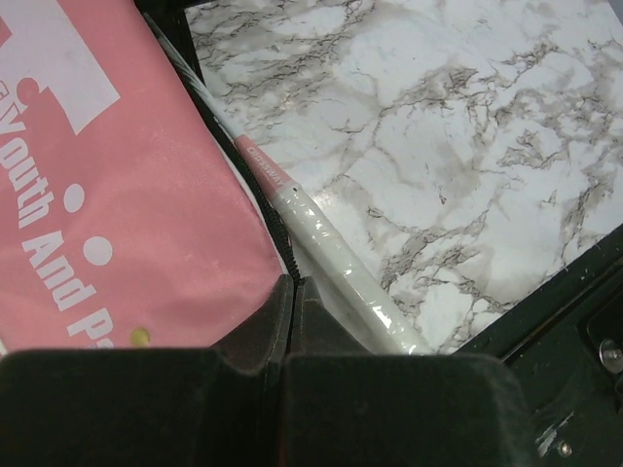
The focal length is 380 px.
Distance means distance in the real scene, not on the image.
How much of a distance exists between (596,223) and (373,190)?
10.07 inches

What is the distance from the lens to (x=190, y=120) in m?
0.166

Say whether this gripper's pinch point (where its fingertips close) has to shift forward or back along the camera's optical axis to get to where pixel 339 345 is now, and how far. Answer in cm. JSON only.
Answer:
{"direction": "back", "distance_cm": 6.8}

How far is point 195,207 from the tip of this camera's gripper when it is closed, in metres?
0.054

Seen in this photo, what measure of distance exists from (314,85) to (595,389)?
13.84 inches

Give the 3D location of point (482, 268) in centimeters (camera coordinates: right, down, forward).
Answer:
(14.1, 2.5, 31.9)

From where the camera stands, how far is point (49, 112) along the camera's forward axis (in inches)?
6.52

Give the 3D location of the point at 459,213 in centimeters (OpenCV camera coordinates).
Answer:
(12.4, -2.1, 32.4)

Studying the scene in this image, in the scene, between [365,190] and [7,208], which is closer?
[7,208]

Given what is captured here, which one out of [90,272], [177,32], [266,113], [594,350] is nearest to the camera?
[90,272]

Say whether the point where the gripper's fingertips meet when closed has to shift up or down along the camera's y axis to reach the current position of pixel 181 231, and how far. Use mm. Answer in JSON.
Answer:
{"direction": "up", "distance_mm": 22}

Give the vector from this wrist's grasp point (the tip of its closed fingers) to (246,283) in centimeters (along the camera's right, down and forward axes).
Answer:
(-2.0, -0.1, 0.3)

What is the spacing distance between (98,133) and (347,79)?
21.4cm

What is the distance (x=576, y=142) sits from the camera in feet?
1.326

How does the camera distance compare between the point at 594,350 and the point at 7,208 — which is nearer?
the point at 7,208

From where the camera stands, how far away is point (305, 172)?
282 millimetres

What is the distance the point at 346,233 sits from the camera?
0.282 m

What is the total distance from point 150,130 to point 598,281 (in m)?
0.411

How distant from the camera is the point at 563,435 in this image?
303 mm

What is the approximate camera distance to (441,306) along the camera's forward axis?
0.970ft

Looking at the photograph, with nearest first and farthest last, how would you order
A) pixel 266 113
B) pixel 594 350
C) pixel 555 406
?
pixel 266 113 < pixel 555 406 < pixel 594 350

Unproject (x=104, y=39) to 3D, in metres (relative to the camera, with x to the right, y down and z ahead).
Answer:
(-0.093, -0.088, 0.168)

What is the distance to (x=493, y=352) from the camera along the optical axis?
30.5 cm

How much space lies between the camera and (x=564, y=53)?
1.431 ft

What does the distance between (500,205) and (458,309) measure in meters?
0.110

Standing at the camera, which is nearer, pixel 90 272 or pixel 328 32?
pixel 90 272

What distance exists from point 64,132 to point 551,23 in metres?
0.517
